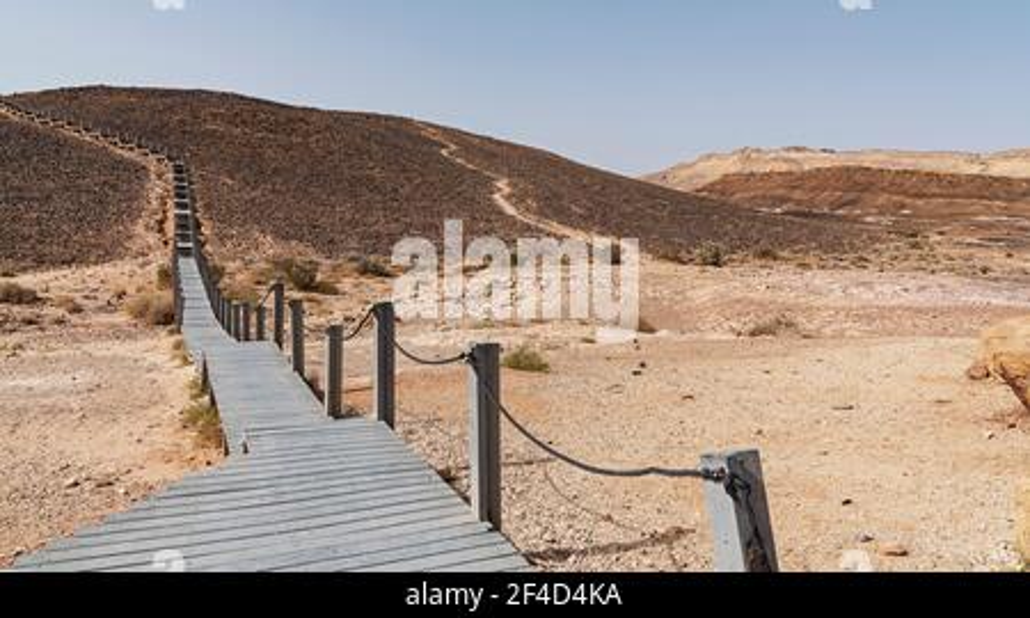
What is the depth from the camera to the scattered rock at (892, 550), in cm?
641.6
